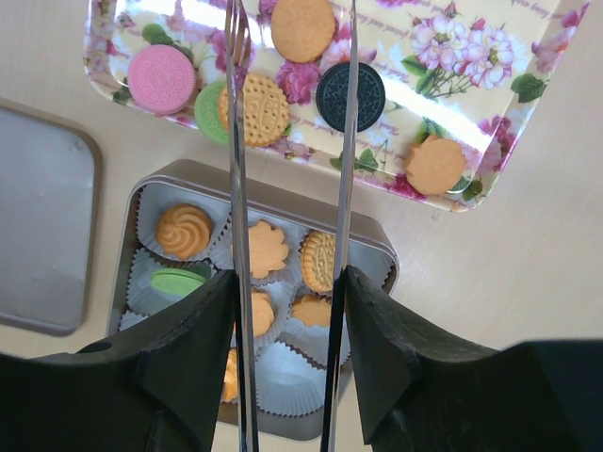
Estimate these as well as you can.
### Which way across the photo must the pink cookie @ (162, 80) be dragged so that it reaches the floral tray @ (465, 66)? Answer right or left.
right

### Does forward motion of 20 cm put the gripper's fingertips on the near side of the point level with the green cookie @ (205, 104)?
nope

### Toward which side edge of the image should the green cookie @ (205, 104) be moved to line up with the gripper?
right

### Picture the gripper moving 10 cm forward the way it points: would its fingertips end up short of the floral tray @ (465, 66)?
yep

